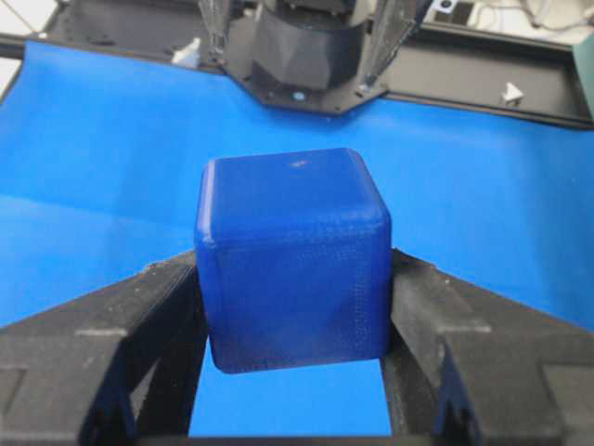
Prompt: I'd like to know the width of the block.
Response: 39 mm

